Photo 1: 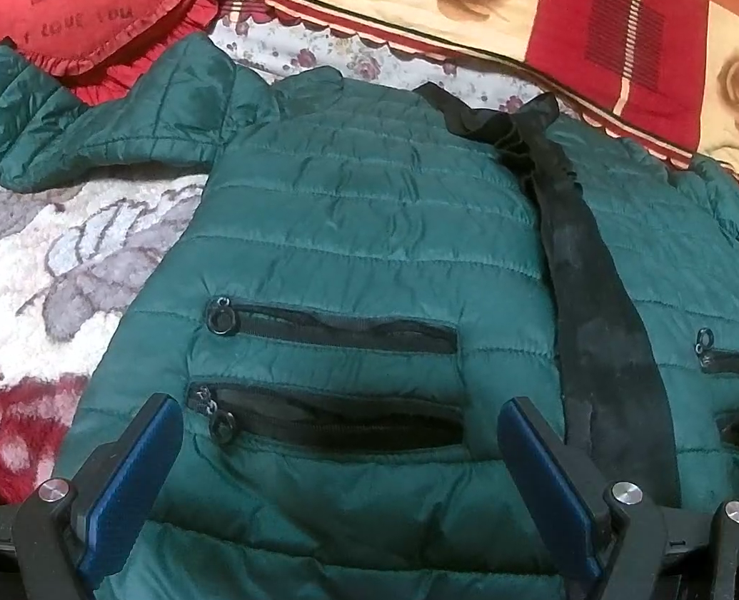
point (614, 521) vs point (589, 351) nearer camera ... Point (614, 521).
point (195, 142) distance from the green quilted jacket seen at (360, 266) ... 16 centimeters.
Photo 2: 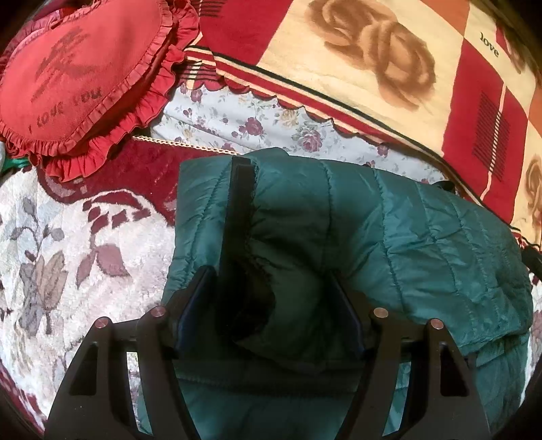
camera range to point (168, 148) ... 25 centimeters.
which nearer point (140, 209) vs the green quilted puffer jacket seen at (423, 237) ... The green quilted puffer jacket seen at (423, 237).
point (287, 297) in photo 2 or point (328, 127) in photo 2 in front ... Point (287, 297) in photo 2.
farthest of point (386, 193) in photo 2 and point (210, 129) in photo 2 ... Point (210, 129) in photo 2.
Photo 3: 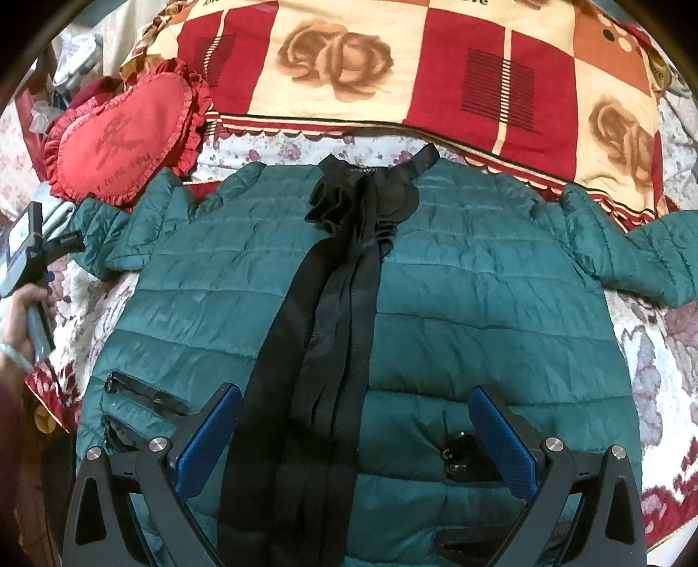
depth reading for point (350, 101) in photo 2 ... 21 centimeters.
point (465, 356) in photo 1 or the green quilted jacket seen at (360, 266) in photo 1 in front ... Point (465, 356) in photo 1.
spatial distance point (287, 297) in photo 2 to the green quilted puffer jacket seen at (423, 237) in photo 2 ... 11 centimeters.
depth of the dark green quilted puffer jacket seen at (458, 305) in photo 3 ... 16 centimeters.
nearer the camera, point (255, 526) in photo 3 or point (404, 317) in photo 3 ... Point (255, 526) in photo 3.
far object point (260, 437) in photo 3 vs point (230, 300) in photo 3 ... Point (230, 300) in photo 3.
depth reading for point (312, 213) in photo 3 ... 21 centimeters.
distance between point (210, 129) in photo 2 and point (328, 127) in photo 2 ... 15 centimeters.
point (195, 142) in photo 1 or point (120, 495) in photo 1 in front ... Point (120, 495) in photo 1.
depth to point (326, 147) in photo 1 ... 29 centimeters.
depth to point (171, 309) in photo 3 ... 18 centimeters.
